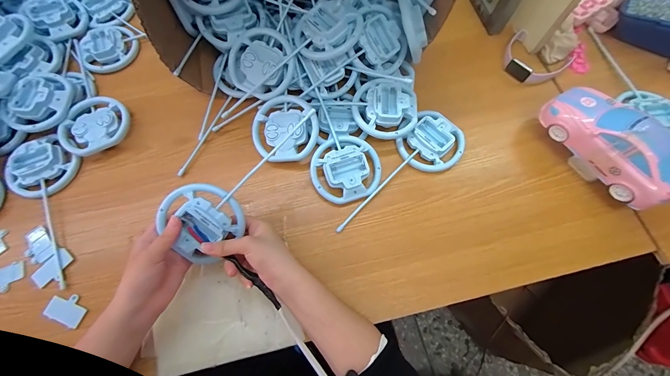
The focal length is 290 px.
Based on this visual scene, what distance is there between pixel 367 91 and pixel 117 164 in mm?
401

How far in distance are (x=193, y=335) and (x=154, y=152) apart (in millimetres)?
279

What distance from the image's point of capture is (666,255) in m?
0.407

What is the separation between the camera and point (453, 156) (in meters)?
0.453

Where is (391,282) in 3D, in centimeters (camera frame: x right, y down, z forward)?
(7.7, 12.9, 40.1)

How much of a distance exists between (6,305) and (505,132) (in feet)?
2.474

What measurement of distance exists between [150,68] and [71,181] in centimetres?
22.1

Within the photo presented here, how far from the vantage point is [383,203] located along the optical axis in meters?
0.436

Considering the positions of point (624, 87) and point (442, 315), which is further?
point (442, 315)

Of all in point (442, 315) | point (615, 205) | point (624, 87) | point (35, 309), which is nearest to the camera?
point (35, 309)

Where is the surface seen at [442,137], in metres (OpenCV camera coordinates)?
(0.163, -0.077, 0.445)

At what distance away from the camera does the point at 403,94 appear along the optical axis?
436 millimetres

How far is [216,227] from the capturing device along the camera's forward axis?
0.353m

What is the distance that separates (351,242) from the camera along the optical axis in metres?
0.413

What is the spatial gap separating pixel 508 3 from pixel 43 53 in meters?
0.782

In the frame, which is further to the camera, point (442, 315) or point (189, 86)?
point (442, 315)

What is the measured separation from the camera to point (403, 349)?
99.2 centimetres

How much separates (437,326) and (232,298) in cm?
86.8

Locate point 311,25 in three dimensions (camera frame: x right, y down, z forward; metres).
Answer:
(-0.032, -0.228, 0.411)

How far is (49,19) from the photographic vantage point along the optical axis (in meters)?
0.513

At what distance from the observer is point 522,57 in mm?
535

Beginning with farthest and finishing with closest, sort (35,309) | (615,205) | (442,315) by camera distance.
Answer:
1. (442,315)
2. (615,205)
3. (35,309)

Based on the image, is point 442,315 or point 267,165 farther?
point 442,315
